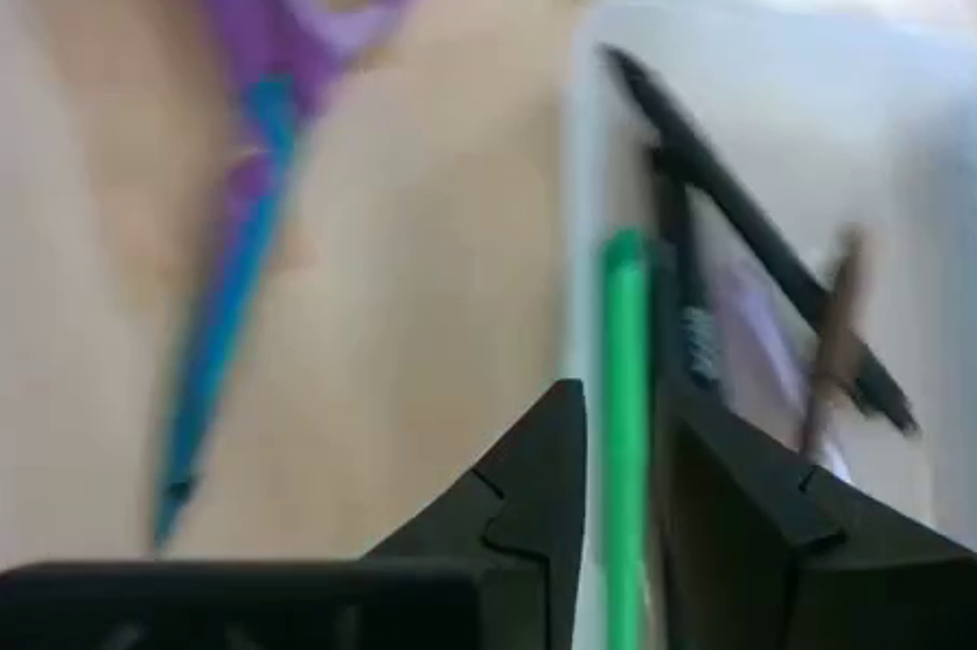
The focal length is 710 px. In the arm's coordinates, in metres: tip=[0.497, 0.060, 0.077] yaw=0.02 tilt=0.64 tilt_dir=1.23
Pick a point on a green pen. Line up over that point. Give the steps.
Green pen: at (627, 431)
Where the gripper would land: (527, 437)
Error right in the picture: about 0.024 m
Error up in the picture: about 0.002 m
Picture right, in the arm's axes = (cos(yaw), sin(yaw)) = (cos(0.02), sin(0.02)) = (1.000, 0.020)
Picture up, in the arm's axes = (-sin(yaw), cos(yaw)) = (-0.020, 1.000)
Move = error right * picture right + error up * picture up = 0.024 * (1.000, 0.020) + 0.002 * (-0.020, 1.000) = (0.024, 0.002) m
New position = tip + move = (0.497, 0.060) + (0.024, 0.002) = (0.521, 0.062) m
Distance to move = sqrt(0.024^2 + 0.002^2) = 0.024 m
Already lined up (within 0.02 m)? 0.024 >= 0.02, so no
